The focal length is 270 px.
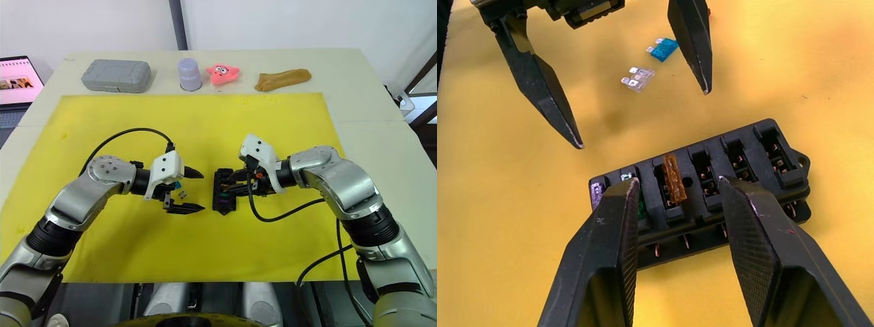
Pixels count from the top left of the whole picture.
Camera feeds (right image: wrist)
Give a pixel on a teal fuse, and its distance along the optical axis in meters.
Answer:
(663, 48), 0.188 meters

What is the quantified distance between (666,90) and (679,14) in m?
0.050

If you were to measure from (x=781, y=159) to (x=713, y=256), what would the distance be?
0.054 metres

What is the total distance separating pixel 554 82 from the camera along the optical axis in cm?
14.0

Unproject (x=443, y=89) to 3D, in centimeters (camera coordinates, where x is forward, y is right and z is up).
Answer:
(24.0, -19.6, 6.8)

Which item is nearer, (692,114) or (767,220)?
(767,220)

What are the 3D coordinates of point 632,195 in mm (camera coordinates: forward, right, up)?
(85, -8, -10)

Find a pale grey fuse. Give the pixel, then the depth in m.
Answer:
(638, 77), 0.186 m

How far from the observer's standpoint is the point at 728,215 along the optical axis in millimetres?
101

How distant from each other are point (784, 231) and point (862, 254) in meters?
0.075

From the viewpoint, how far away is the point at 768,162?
0.366 feet

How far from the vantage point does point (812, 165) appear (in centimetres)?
13.1

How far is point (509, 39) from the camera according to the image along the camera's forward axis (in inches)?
5.23

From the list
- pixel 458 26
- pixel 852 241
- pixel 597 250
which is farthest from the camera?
pixel 458 26

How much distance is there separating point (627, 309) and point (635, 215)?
2.9cm

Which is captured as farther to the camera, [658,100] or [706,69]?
[658,100]

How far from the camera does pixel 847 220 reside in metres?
0.118

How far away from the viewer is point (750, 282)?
7.4 centimetres

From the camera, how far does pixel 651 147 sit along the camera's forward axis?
0.158m
